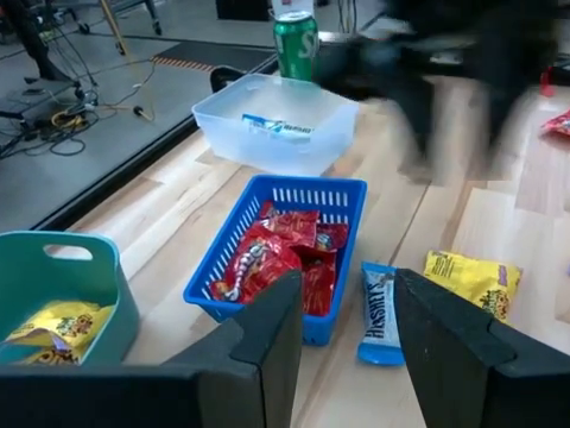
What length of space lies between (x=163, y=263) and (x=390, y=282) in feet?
0.733

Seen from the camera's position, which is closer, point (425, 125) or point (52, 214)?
point (425, 125)

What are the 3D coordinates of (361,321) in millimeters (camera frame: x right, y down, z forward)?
(62, 86, 303)

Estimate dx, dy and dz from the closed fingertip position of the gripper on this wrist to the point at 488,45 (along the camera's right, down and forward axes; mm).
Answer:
(78, -100, 66)

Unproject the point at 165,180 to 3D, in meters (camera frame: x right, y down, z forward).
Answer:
(-0.153, -0.044, 0.510)

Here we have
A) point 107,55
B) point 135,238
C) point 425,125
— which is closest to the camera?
point 425,125

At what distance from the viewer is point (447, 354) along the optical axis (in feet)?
0.229

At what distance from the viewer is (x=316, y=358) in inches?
11.29

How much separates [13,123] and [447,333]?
363.8 cm

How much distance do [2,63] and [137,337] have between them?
15.662 ft

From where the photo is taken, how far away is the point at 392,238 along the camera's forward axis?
0.366 metres

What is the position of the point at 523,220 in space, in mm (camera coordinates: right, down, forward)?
(230, 6, 352)

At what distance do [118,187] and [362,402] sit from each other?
401mm

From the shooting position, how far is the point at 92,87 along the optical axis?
3.291 metres

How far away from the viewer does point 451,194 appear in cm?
39.7

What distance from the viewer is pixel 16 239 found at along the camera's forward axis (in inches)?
13.16

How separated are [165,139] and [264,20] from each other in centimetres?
412.3

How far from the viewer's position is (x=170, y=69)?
347.8 centimetres

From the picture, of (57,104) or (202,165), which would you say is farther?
(57,104)

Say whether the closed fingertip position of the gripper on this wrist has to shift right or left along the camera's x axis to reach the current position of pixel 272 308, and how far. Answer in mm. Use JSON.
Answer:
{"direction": "left", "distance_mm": 21}

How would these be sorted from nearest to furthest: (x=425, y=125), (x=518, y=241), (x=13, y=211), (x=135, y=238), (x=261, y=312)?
(x=261, y=312), (x=425, y=125), (x=518, y=241), (x=135, y=238), (x=13, y=211)

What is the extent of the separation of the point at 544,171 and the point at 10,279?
0.534 meters

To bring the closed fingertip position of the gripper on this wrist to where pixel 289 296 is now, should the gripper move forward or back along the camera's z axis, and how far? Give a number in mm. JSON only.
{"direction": "back", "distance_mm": 23}

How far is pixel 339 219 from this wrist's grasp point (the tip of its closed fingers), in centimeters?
26.5

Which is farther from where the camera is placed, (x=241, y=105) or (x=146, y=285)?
(x=241, y=105)

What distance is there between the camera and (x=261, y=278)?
29.6cm

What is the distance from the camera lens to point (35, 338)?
294mm
